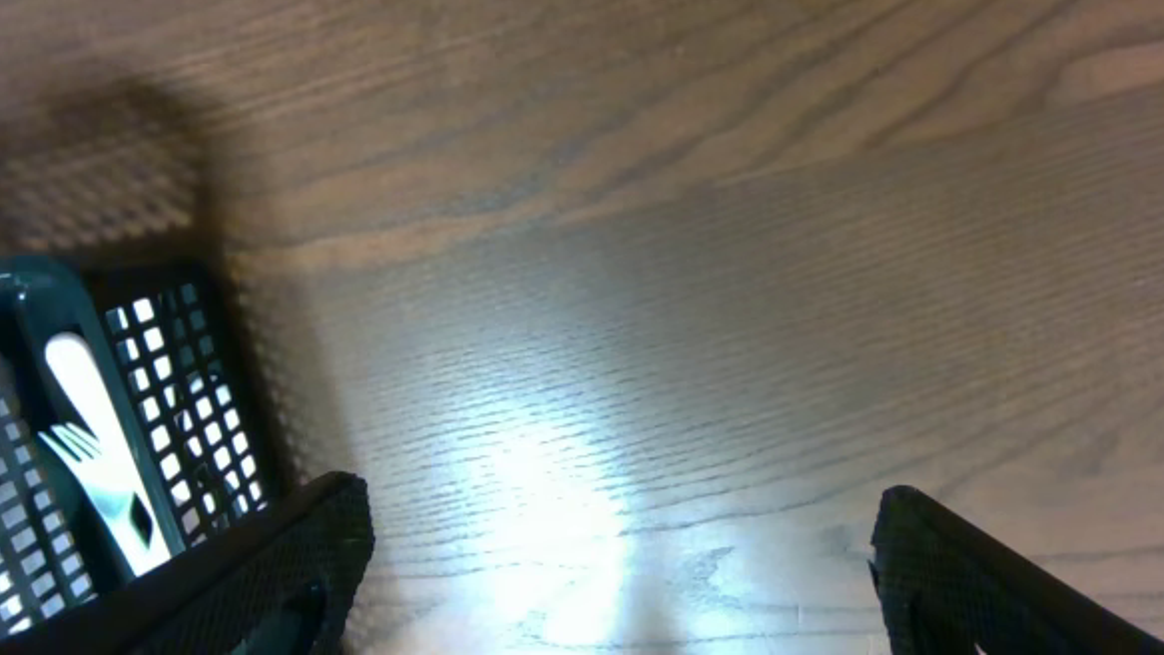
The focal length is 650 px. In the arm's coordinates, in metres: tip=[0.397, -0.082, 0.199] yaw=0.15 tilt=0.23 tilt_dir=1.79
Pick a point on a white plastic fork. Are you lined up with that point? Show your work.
White plastic fork: at (100, 478)
Where the gripper would land: (627, 279)
Gap right in the picture ~ -0.263 m
Gap up in the picture ~ -0.103 m
Picture right, in the arm's axes = (cos(yaw), sin(yaw)) = (cos(0.15), sin(0.15)) = (0.989, 0.149)
Picture up, in the arm's axes = (-sin(yaw), cos(yaw)) = (-0.149, 0.989)
Move = gap right * picture right + gap up * picture up = -0.263 * (0.989, 0.149) + (-0.103) * (-0.149, 0.989) = (-0.245, -0.141) m
New position = tip + move = (0.397, -0.082) + (-0.245, -0.141) = (0.152, -0.223) m
Length of the move = sqrt((-0.245)**2 + (-0.141)**2) = 0.283 m
Lined up (within 0.02 m)? 0.283 >= 0.02, so no
